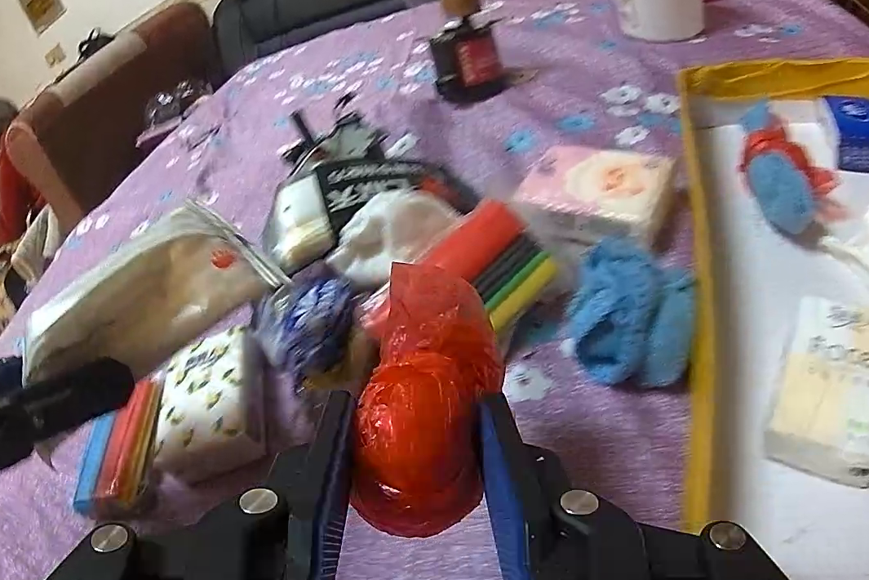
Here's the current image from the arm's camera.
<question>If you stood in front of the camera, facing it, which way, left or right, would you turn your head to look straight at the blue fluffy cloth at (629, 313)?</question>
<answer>Left.</answer>
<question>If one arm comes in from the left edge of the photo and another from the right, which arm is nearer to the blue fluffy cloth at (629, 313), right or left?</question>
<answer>Right.</answer>
